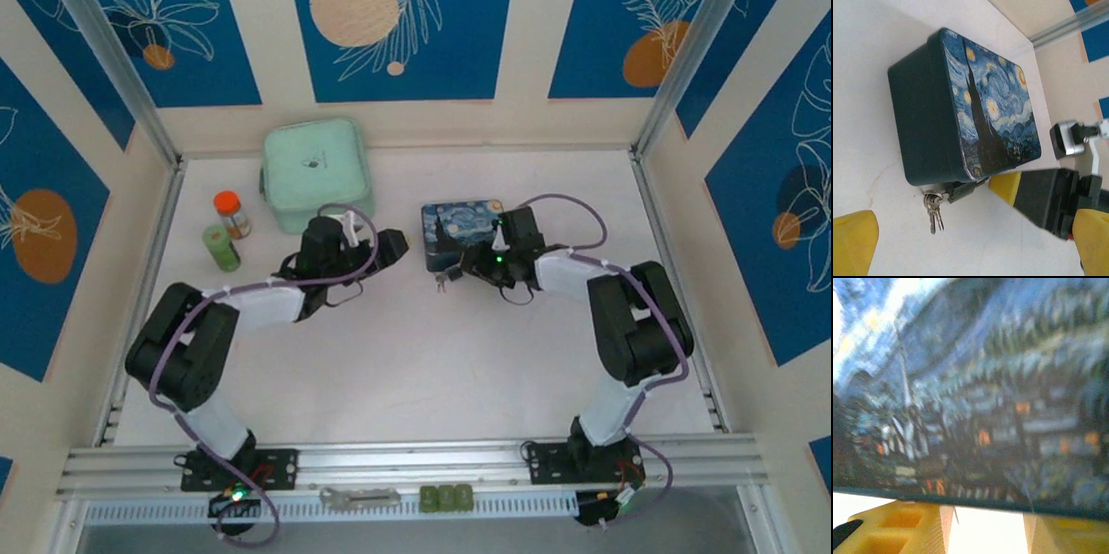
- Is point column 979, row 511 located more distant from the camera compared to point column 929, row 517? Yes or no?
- Yes.
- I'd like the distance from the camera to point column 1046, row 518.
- 6.5 cm.
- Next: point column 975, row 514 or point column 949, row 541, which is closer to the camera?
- Point column 949, row 541.
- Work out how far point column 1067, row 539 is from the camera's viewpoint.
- 5.5 cm.
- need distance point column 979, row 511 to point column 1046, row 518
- 8.2 cm.
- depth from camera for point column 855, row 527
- 6.3 cm.
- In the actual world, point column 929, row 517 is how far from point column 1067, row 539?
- 3.8 cm.
